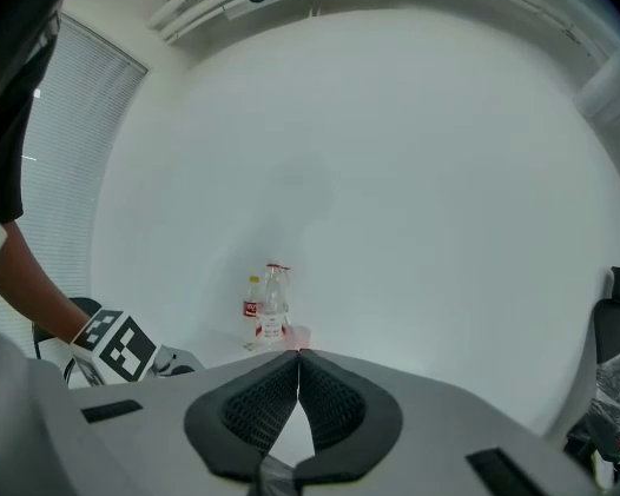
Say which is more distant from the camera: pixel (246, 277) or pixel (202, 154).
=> pixel (202, 154)
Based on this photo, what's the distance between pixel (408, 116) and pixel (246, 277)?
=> approx. 0.769 meters
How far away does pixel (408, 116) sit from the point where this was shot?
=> approx. 0.486 meters
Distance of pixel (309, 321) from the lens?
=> approx. 0.510 meters
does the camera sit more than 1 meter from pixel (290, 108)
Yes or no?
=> no
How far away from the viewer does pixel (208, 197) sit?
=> approx. 0.648 meters
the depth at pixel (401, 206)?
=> approx. 0.475 meters
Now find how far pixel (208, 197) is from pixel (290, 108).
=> approx. 0.473 meters
